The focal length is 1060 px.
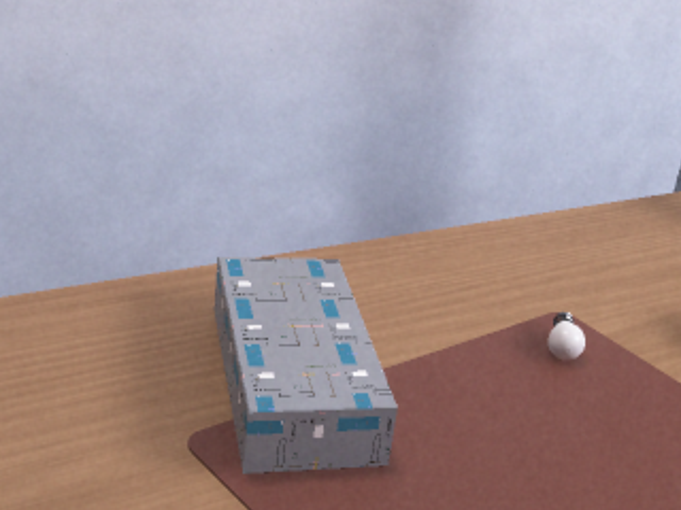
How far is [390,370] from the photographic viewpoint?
2.174 ft

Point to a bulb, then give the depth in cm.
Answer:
(567,338), 68.1 cm

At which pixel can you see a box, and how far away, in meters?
(301,366), 0.584 meters

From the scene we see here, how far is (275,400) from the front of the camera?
553 mm

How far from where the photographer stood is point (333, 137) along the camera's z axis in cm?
106.2

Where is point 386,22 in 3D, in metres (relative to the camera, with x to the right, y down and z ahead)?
(0.045, -0.223, 1.033)

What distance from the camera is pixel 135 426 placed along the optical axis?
0.592 meters

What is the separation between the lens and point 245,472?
1.836ft

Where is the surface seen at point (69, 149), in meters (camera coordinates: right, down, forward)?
(-0.221, -0.086, 0.933)

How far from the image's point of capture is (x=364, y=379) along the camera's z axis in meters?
0.579

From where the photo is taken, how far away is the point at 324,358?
1.948 feet

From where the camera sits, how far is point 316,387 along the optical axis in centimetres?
56.7
